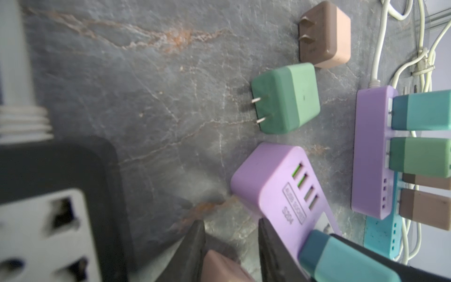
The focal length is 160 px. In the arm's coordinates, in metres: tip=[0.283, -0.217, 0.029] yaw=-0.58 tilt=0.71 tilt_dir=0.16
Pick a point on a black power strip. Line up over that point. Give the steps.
Black power strip: at (61, 207)
Spot straight below the gripper: (213, 217)
Error right in the picture ≈ -0.067 m
Error up in the picture ≈ 0.031 m
Picture right, in the arm's axes = (cos(yaw), sin(yaw)) = (cos(-0.58), sin(-0.58)) = (0.836, -0.548)
Picture up, in the arm's axes = (-sin(yaw), cos(yaw)) = (0.548, 0.836)
Move = error right × picture right + error up × picture up = -0.067 × (0.836, -0.548) + 0.031 × (0.548, 0.836) = (-0.039, 0.063) m
New position = tip + move = (0.283, -0.217) + (-0.039, 0.063) = (0.244, -0.154) m
Length of the move = √((-0.039)² + 0.063²) = 0.074 m
Lined up already (within 0.02 m)? 0.074 ≥ 0.02, so no
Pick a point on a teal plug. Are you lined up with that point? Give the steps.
Teal plug: at (342, 259)
Spot straight below the gripper: (213, 217)
Error right in the picture ≈ 0.059 m
Error up in the picture ≈ -0.017 m
Picture right, in the arm's axes = (cos(yaw), sin(yaw)) = (cos(-0.58), sin(-0.58)) = (0.836, -0.548)
Picture up, in the arm's axes = (-sin(yaw), cos(yaw)) = (0.548, 0.836)
Move = error right × picture right + error up × picture up = 0.059 × (0.836, -0.548) + (-0.017) × (0.548, 0.836) = (0.040, -0.047) m
New position = tip + move = (0.283, -0.217) + (0.040, -0.047) = (0.323, -0.264) m
Length of the move = √(0.040² + (-0.047)²) = 0.062 m
Lined up (within 0.02 m)? 0.062 ≥ 0.02, so no
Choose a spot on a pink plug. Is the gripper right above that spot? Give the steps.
Pink plug: at (220, 268)
Spot straight below the gripper: (213, 217)
Error right in the picture ≈ -0.007 m, ignoring height (the point only appears right of the landing spot because of the viewpoint)
Error up in the picture ≈ -0.015 m
Picture right, in the arm's axes = (cos(yaw), sin(yaw)) = (cos(-0.58), sin(-0.58)) = (0.836, -0.548)
Picture up, in the arm's axes = (-sin(yaw), cos(yaw)) = (0.548, 0.836)
Move = error right × picture right + error up × picture up = -0.007 × (0.836, -0.548) + (-0.015) × (0.548, 0.836) = (-0.014, -0.009) m
New position = tip + move = (0.283, -0.217) + (-0.014, -0.009) = (0.269, -0.226) m
Length of the move = √((-0.014)² + (-0.009)²) = 0.017 m
Lined up (within 0.02 m)? 0.017 < 0.02, so yes
